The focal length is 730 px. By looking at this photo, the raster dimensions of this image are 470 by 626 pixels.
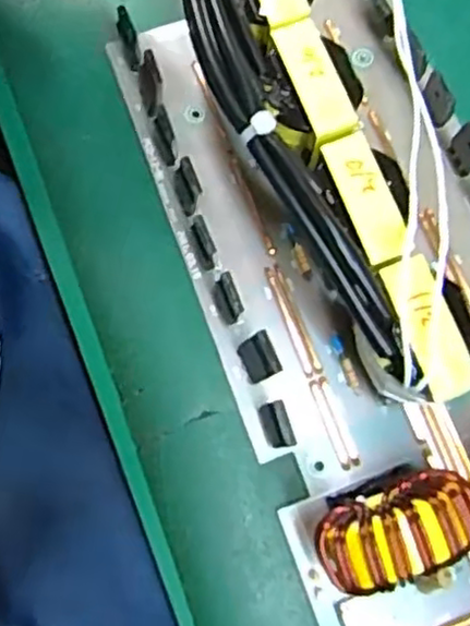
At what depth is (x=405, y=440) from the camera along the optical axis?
0.284 metres

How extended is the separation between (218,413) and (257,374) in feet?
0.068

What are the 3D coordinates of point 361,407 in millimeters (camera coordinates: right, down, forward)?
(47, 33, 284)

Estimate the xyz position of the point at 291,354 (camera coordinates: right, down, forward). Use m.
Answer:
(0.022, 0.014, 0.289)

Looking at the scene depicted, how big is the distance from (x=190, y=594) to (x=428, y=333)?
12.8 cm

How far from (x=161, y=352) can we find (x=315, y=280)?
66mm

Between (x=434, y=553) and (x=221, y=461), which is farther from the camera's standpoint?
(x=221, y=461)

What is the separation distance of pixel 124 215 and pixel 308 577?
0.488 ft

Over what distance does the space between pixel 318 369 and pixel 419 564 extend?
7.9 centimetres

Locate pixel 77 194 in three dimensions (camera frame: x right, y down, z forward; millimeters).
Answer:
(-64, -49, 297)

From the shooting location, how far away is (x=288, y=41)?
9.93 inches

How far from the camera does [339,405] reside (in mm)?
285

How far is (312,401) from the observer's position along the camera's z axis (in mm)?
287

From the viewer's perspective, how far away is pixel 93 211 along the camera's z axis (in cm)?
29.5

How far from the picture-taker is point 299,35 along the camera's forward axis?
252 mm

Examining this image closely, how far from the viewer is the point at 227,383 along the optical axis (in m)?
0.287

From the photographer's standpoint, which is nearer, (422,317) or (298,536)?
(422,317)

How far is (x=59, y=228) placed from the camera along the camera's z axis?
294 millimetres

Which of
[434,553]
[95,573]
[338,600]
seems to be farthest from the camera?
[95,573]

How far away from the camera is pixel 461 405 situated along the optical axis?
288 mm

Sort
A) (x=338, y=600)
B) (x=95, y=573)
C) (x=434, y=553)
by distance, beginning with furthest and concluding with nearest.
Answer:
(x=95, y=573), (x=338, y=600), (x=434, y=553)

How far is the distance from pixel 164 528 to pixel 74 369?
0.160 m

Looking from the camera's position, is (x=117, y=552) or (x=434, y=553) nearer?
(x=434, y=553)
